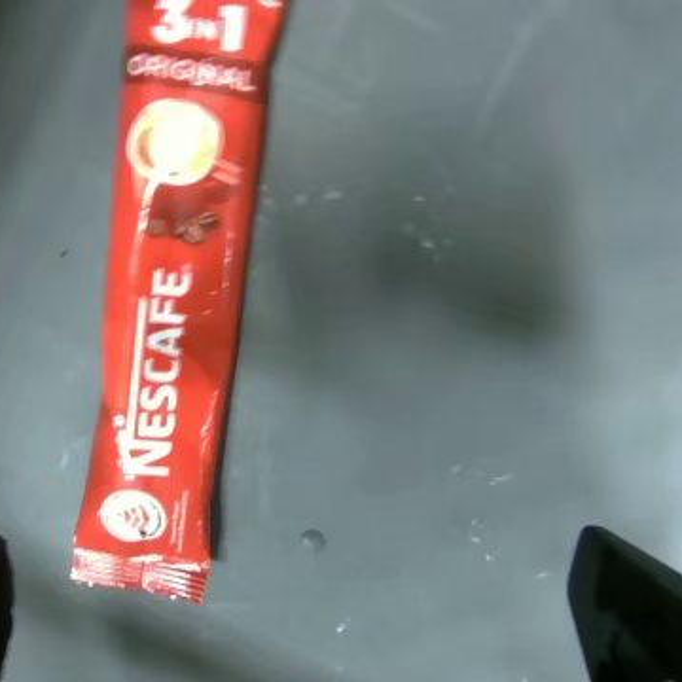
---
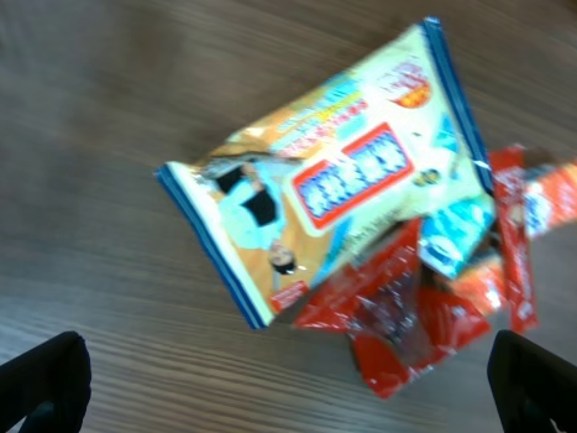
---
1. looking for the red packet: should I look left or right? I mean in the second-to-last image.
Left.
